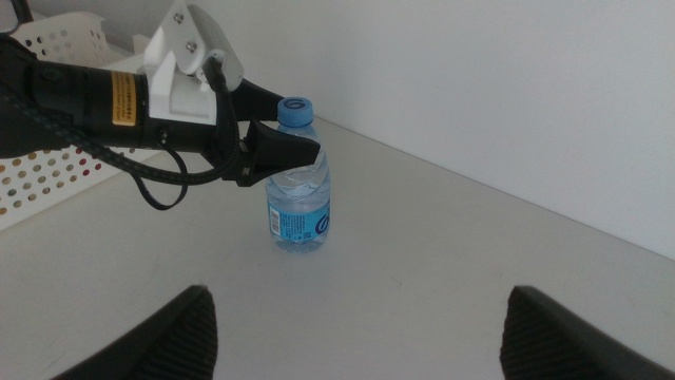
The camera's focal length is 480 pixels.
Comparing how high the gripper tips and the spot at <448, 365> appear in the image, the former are higher.
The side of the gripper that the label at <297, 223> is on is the left.
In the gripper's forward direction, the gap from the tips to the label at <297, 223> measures 13 in.
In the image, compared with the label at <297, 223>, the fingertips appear lower.
